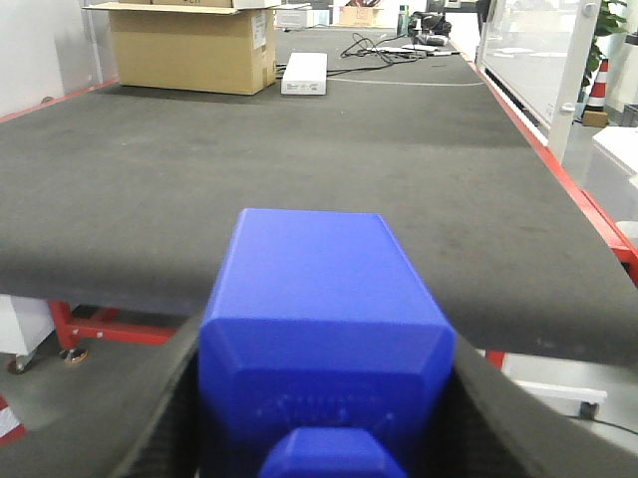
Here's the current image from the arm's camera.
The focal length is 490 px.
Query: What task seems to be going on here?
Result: The task isn't clear from this one photo, though the camera is facing a work surface with something blue right in front of it.
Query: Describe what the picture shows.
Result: A bright blue object is close to the camera in front of a wide dark surface with red framing, with a cardboard box, a white box-shaped item and black cables towards the far end.
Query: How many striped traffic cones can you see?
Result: I can see one striped traffic cone, in the background on the right.
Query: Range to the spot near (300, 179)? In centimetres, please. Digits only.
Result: 90.1
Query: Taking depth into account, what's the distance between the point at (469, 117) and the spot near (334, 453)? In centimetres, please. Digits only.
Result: 136.4
